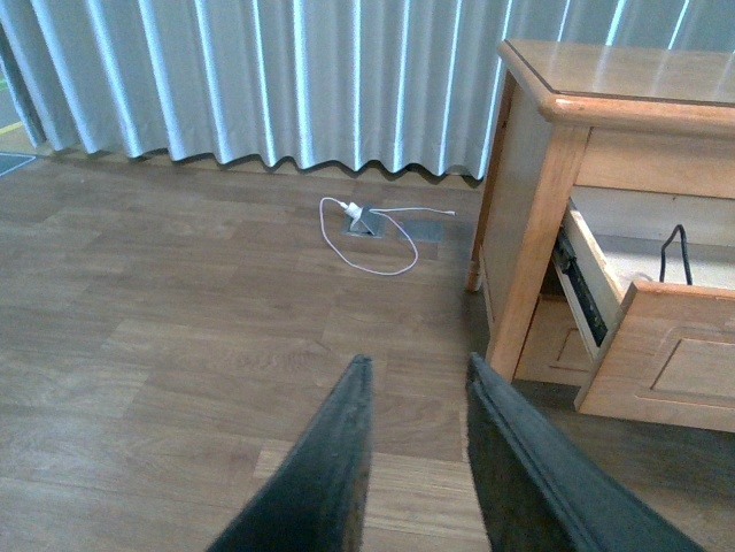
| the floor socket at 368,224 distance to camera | 128.3 centimetres |
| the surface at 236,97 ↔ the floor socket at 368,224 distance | 61.8 centimetres |
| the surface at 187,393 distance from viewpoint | 77.5 centimetres |
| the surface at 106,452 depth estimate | 67.5 centimetres |
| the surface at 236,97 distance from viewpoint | 144.4 centimetres |
